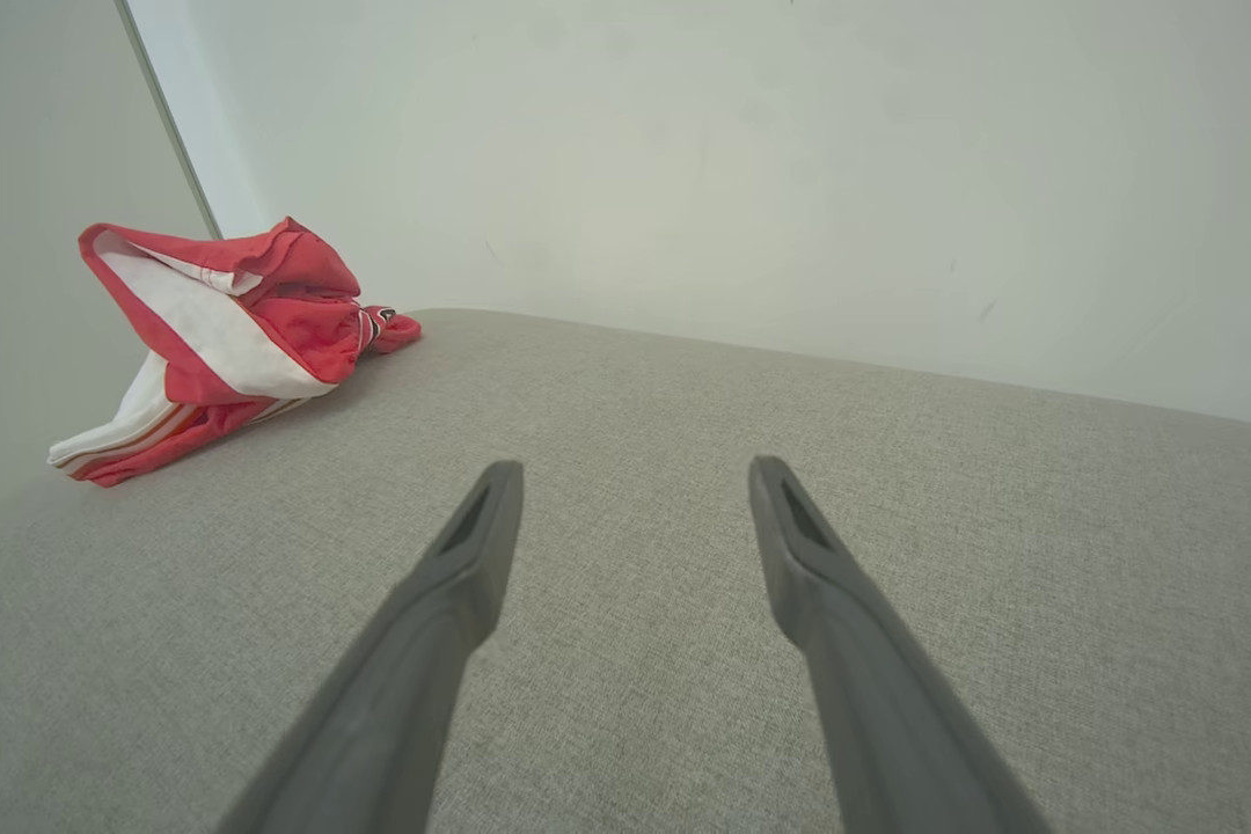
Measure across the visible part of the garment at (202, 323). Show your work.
Actual size ≈ 12.6 cm
Edge pixels: (163, 234), (247, 424)
Size in pixels = √((247 - 163)² + (424 - 234)²) = 208 px
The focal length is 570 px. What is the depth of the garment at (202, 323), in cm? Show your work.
Depth = focal length · actual size / size in pixels = 570 · 12.6 / 208 = 34.5 cm
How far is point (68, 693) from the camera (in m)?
0.23
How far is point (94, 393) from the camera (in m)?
0.83
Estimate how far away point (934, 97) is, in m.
0.44
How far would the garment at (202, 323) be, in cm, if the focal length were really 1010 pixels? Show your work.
Depth = focal length · actual size / size in pixels = 1010 · 12.6 / 208 = 61.2 cm
